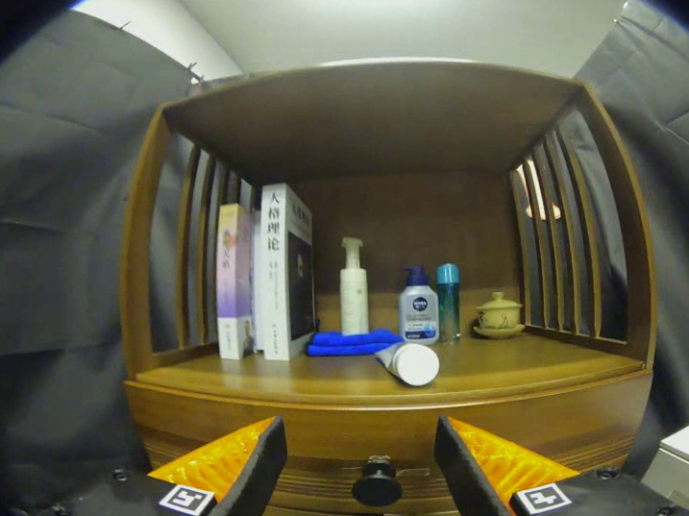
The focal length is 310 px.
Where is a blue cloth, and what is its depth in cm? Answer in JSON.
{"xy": [379, 336], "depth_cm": 43.1}
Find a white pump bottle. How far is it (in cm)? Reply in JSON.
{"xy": [353, 277], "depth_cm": 48.3}
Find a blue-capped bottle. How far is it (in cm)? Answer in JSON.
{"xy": [417, 301], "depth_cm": 47.2}
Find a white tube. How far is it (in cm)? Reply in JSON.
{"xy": [408, 358], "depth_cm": 25.9}
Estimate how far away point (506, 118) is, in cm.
36.1
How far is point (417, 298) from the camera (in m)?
0.472
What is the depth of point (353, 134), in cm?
42.5
